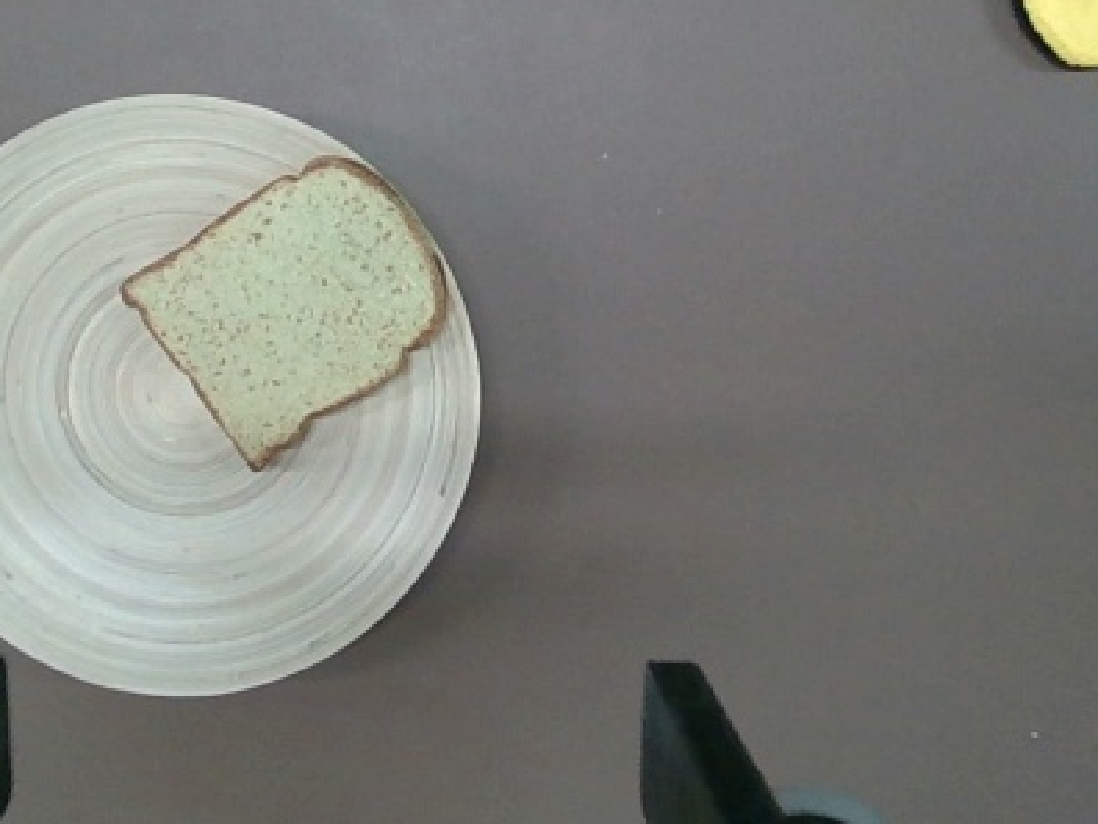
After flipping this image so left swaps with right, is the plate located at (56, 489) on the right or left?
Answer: Right
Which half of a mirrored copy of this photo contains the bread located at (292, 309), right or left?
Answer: Right
